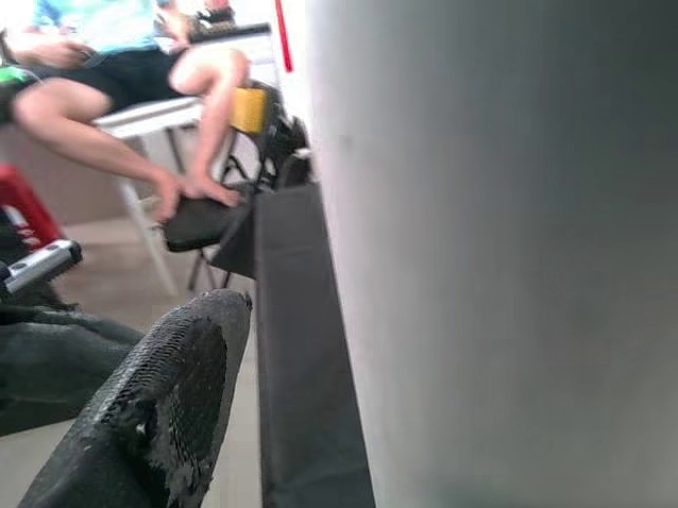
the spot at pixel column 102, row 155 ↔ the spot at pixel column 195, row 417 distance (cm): 113.9
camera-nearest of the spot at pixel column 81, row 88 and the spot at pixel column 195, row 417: spot at pixel column 195, row 417
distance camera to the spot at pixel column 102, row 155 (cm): 103.3
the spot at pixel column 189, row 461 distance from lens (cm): 6.9
